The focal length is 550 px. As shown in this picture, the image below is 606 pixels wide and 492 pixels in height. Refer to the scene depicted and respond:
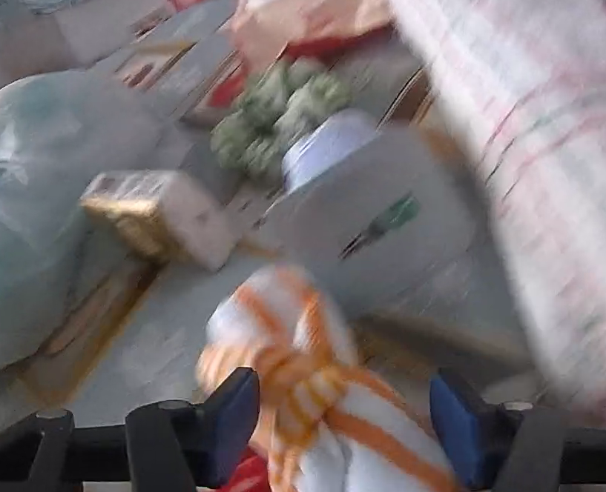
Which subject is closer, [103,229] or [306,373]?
[306,373]

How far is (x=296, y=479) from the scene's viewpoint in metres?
0.12

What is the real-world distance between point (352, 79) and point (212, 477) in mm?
283

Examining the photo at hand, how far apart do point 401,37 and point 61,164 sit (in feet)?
0.74

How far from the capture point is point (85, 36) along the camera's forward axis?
184.7 centimetres

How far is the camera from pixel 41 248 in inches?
11.42

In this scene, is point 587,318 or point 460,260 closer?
point 587,318

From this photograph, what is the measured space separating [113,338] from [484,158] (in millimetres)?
209

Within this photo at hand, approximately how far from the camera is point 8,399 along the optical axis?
29.8cm

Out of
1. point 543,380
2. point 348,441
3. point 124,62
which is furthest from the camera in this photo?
point 124,62

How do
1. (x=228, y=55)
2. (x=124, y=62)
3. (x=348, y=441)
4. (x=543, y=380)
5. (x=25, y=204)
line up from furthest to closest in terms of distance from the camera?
(x=124, y=62)
(x=228, y=55)
(x=25, y=204)
(x=543, y=380)
(x=348, y=441)

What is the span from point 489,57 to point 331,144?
7.3 cm

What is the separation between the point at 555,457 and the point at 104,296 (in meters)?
0.29

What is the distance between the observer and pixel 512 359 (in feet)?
0.57

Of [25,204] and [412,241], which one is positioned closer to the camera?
[412,241]

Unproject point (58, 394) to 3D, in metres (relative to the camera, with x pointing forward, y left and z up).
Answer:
(0.278, 0.135, -0.081)

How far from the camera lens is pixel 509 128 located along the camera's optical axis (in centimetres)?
17.7

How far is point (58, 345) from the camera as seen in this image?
0.30 m

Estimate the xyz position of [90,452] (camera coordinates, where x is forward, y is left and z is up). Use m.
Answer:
(0.082, 0.035, -0.033)

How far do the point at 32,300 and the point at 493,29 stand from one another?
0.901 ft

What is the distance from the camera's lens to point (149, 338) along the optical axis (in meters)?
0.27

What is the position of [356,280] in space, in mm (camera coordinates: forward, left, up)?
(210, -20, -13)

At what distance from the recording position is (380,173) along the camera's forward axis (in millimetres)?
190
